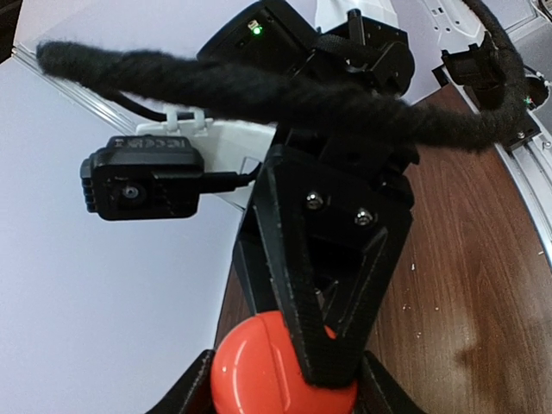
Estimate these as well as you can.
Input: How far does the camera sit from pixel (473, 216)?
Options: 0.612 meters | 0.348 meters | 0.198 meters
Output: 0.348 meters
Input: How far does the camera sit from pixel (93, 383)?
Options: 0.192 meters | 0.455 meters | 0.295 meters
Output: 0.455 meters
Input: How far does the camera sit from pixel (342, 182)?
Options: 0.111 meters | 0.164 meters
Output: 0.111 meters
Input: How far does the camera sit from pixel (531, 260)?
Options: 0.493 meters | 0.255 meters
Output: 0.255 meters
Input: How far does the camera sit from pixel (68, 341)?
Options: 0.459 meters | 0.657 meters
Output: 0.459 meters
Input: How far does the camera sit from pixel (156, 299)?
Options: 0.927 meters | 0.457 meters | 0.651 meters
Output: 0.651 meters
